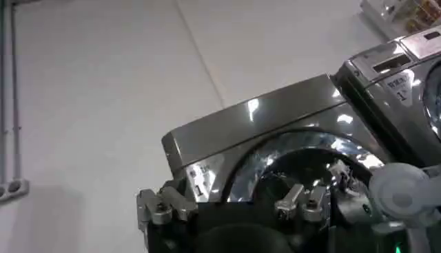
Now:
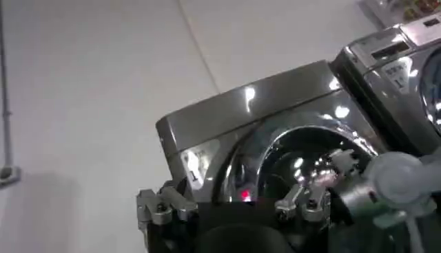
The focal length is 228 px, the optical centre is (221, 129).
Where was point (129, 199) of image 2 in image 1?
[134, 211]
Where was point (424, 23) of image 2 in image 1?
[425, 35]
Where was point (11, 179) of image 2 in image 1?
[19, 192]
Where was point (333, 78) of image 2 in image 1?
[336, 91]
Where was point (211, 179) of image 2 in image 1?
[215, 191]
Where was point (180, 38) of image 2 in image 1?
[184, 51]
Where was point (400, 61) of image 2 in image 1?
[402, 74]
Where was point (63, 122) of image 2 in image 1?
[70, 135]
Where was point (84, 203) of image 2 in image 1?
[90, 216]
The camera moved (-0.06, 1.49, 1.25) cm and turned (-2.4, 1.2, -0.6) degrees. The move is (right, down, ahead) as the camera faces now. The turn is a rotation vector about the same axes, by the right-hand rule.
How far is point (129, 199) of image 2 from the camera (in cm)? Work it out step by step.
Match in image 1: (134, 211)
Lens distortion: small
Without the rotation = (134, 211) rotated by (2.4, -1.2, 0.6) degrees = (129, 200)
Shift in y = 200 - 199 = 1 px, too small to triangulate
Estimated depth ~ 132.2 cm
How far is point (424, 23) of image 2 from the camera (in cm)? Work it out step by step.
Match in image 1: (425, 35)
Lens distortion: small
Without the rotation = (425, 35) rotated by (2.4, -1.2, 0.6) degrees = (421, 28)
Shift in y = 28 - 23 = 5 px, too small to triangulate
Estimated depth ~ 85.8 cm
